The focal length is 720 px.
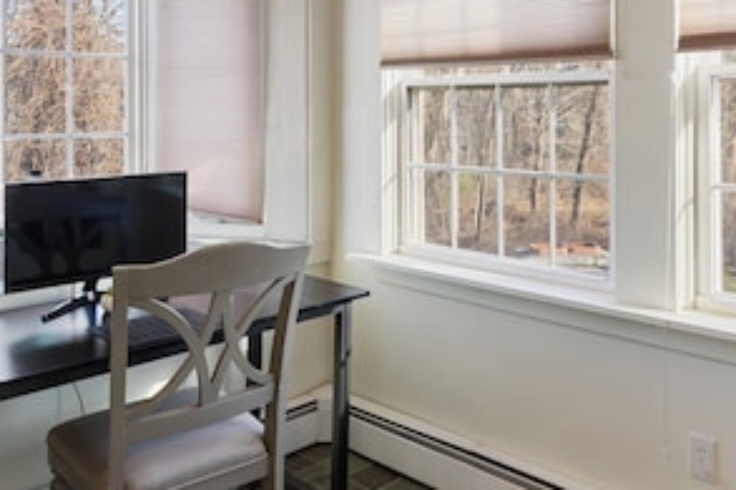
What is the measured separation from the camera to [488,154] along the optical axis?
8.20 feet

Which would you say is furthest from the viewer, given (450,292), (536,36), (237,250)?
(450,292)

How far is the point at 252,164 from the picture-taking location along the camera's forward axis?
9.77 feet

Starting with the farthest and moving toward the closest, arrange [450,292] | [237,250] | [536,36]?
[450,292] > [536,36] > [237,250]

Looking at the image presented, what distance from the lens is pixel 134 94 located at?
3099mm

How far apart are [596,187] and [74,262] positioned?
5.16ft

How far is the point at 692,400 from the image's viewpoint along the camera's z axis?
77.8 inches

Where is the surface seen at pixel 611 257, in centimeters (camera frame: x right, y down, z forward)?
(74, 3, 214)

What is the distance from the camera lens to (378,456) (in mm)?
2880

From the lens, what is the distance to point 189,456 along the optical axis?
1983 mm

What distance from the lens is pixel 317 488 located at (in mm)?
2714

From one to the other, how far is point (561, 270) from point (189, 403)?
1.17 metres

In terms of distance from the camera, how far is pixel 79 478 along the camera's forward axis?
1970 millimetres

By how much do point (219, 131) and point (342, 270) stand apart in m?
0.76

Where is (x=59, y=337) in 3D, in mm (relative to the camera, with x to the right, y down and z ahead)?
(-806, 229, 2092)

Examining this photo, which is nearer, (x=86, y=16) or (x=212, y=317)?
(x=212, y=317)

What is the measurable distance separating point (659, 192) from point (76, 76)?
7.44 feet

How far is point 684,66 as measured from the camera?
1.89 meters

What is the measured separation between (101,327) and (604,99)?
1614mm

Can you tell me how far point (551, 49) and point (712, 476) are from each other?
4.23 ft

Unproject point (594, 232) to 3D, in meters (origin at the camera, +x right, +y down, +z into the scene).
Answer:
(0.72, -0.04, 2.23)

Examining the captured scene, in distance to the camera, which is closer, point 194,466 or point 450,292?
point 194,466

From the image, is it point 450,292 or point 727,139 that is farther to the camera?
point 450,292
